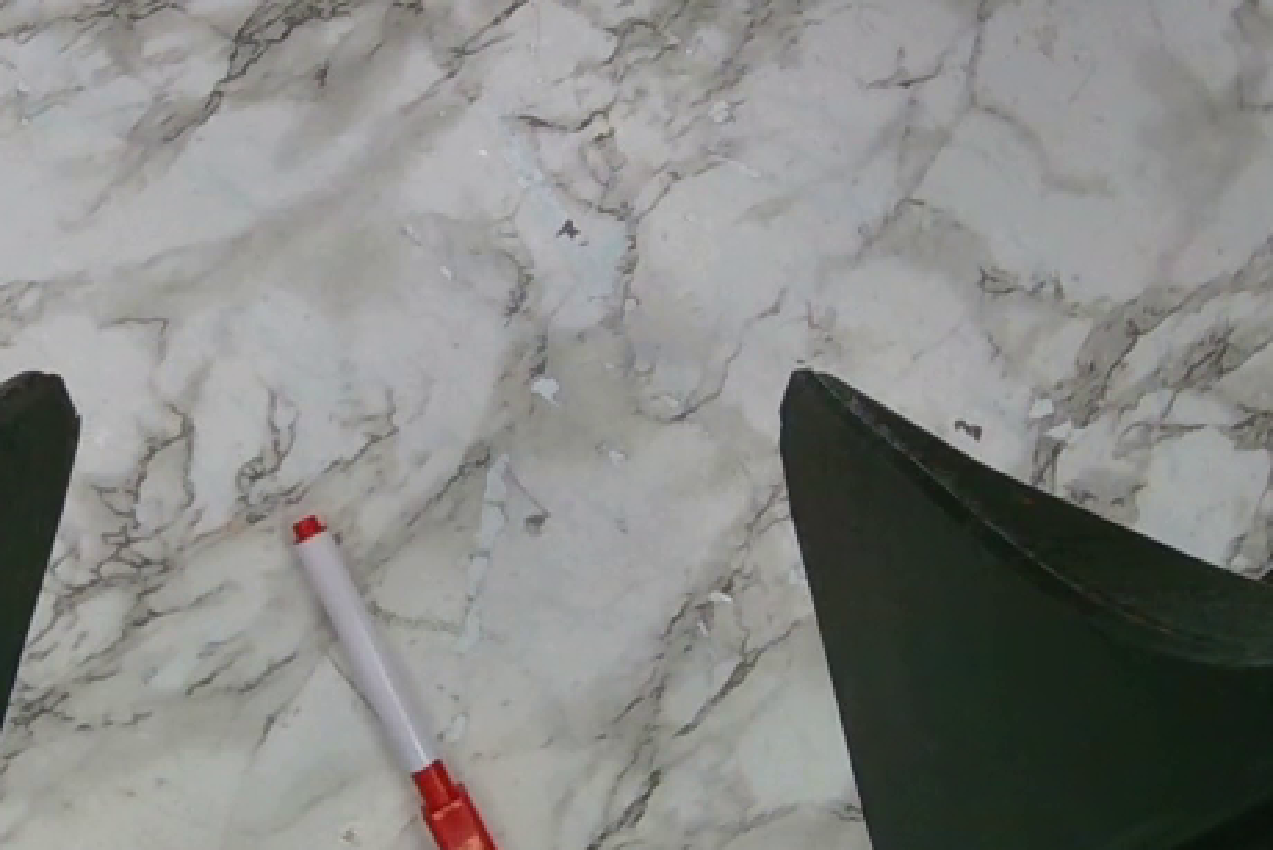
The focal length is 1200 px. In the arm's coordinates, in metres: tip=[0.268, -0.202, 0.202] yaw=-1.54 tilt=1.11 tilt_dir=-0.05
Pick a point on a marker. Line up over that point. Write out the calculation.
Marker: at (449, 815)
Spot straight below the gripper: (338, 471)
Offset right in the image ≈ 0.030 m
Offset up in the image ≈ -0.088 m
Image right, in the arm's axes = (cos(yaw), sin(yaw)) = (cos(-1.54), sin(-1.54)) = (0.031, -1.000)
Image up, in the arm's axes = (-sin(yaw), cos(yaw)) = (1.000, 0.031)
Move = offset right * image right + offset up * image up = 0.030 * (0.031, -1.000) + (-0.088) * (1.000, 0.031) = (-0.087, -0.033) m
Goal = tip + move = (0.268, -0.202) + (-0.087, -0.033) = (0.181, -0.235) m
Distance to move = sqrt((-0.087)^2 + (-0.033)^2) = 0.093 m
Already lined up (within 0.02 m)? 0.093 >= 0.02, so no
